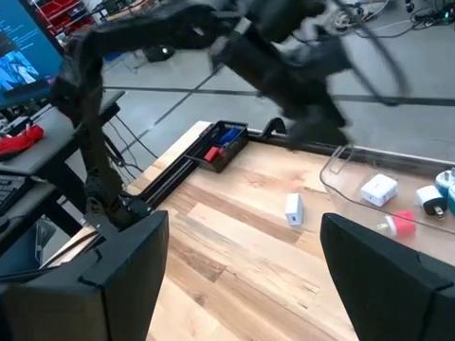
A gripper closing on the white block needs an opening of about 5.5 centimeters.
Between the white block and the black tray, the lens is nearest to the white block.
